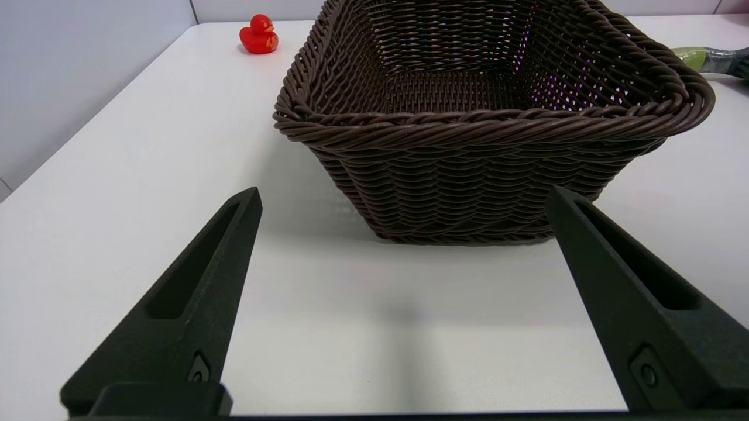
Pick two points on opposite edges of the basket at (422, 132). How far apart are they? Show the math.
True size ≈ 17.2 cm
Opposite edges: (276, 121), (701, 121)
Apparent size = 701 − 276 = 425 px
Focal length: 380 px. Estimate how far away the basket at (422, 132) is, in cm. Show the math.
Distance from the camera = focal length × true size ÷ apparent size = 380 × 17.2 ÷ 425 = 15.4 cm
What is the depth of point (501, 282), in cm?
21.8
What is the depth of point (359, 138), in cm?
15.6
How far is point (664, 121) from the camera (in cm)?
14.8
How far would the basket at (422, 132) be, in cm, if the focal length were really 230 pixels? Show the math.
Distance from the camera = focal length × true size ÷ apparent size = 230 × 17.2 ÷ 425 = 9.3 cm
